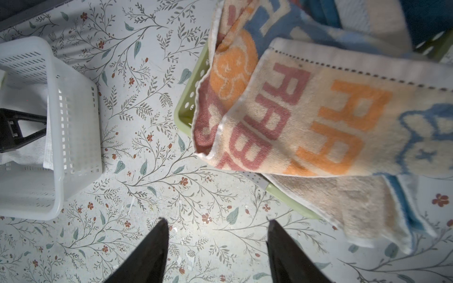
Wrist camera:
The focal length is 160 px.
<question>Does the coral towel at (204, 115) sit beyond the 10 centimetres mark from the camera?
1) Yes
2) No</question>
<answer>1) Yes</answer>
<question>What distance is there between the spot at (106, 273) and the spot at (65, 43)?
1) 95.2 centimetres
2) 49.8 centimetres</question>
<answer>2) 49.8 centimetres</answer>
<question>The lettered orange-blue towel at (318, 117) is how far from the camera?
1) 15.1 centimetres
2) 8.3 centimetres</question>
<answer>1) 15.1 centimetres</answer>
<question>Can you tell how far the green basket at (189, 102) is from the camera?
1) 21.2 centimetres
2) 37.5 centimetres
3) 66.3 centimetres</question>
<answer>1) 21.2 centimetres</answer>
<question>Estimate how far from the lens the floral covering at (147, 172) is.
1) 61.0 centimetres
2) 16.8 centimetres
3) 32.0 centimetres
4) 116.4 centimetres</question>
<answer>3) 32.0 centimetres</answer>
